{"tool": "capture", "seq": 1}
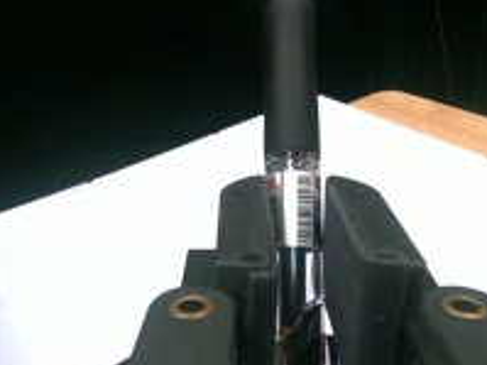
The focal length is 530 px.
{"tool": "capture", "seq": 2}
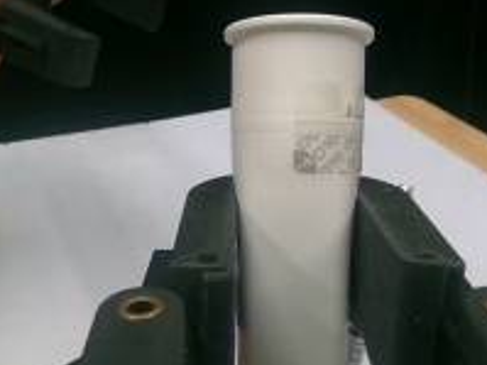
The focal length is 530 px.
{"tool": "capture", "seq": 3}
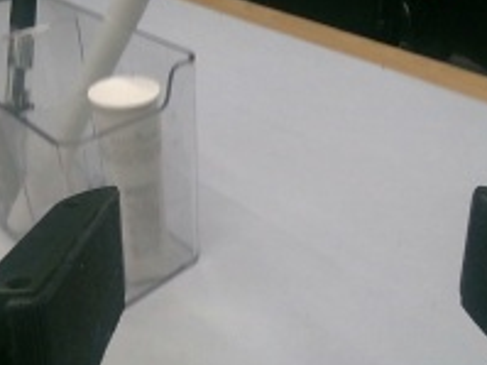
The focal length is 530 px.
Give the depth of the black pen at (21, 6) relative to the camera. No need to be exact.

256 millimeters

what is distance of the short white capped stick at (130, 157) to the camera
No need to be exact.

192 millimeters

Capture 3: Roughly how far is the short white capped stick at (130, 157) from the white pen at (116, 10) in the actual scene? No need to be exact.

62 millimeters

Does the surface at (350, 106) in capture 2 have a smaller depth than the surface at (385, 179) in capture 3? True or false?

true

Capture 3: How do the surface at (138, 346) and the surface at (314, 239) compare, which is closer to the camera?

the surface at (138, 346)

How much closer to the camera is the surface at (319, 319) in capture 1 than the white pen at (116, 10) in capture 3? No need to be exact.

122 millimeters

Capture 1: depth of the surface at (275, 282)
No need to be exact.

71 millimeters

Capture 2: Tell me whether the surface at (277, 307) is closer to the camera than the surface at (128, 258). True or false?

true

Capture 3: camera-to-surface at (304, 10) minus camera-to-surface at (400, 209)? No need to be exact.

1384 millimeters

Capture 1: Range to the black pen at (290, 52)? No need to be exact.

104 millimeters

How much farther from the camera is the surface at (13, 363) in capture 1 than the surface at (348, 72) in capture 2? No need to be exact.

183 millimeters

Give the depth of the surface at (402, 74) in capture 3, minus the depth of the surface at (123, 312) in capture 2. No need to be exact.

382 millimeters

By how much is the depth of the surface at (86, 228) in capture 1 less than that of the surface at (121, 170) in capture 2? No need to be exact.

64 millimeters

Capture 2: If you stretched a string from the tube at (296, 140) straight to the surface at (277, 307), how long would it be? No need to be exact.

28 millimeters

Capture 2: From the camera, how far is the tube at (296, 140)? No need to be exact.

89 millimeters

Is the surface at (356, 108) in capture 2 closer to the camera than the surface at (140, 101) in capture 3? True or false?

true

